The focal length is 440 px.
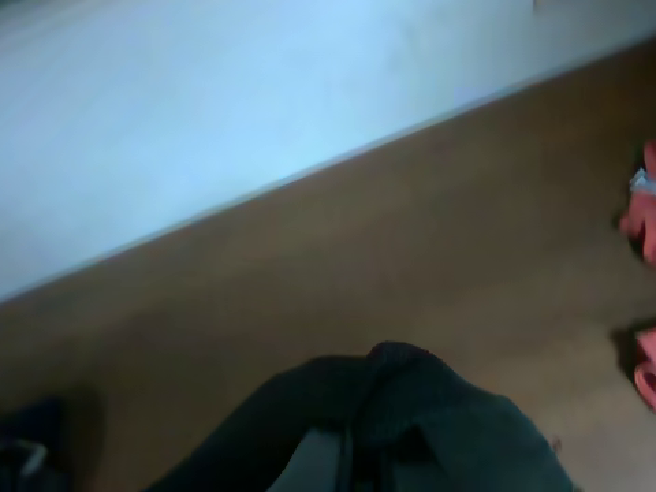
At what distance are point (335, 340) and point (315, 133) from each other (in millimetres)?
338

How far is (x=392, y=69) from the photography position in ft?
2.157

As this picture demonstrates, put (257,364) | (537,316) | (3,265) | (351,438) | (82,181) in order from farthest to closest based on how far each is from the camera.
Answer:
(3,265), (82,181), (257,364), (537,316), (351,438)

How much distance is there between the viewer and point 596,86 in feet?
2.148

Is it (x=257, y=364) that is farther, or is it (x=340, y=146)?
(x=340, y=146)

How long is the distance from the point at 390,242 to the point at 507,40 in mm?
358

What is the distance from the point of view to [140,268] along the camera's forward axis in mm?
802

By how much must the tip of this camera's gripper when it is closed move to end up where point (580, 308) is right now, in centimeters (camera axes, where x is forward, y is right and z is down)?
(40.9, 29.3, 3.9)

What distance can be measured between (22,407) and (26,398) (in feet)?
0.068

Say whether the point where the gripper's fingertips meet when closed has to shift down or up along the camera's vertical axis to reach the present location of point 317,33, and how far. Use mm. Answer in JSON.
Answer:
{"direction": "up", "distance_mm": 320}

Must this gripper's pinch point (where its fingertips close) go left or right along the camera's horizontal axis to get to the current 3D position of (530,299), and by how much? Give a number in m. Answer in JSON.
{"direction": "right", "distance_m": 0.244}

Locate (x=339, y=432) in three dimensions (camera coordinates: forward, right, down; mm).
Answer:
(70, 2, 29)

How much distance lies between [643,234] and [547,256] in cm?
11.5

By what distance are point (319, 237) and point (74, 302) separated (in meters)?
0.465

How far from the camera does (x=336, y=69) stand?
2.105 feet

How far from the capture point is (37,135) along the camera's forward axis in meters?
0.645

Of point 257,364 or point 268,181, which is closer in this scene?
point 257,364

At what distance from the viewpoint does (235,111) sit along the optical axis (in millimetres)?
668

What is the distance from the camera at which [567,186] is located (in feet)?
1.926

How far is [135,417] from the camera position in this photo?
2.133 feet

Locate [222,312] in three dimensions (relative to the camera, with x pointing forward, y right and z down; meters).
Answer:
(0.690, -0.160, 0.101)

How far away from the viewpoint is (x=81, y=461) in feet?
2.118

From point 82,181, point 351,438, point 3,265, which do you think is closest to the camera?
point 351,438

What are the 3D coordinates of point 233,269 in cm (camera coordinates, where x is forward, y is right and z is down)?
(72.4, -15.0, 3.8)

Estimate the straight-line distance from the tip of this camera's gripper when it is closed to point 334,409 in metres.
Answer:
0.018

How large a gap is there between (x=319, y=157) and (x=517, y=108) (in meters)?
0.335
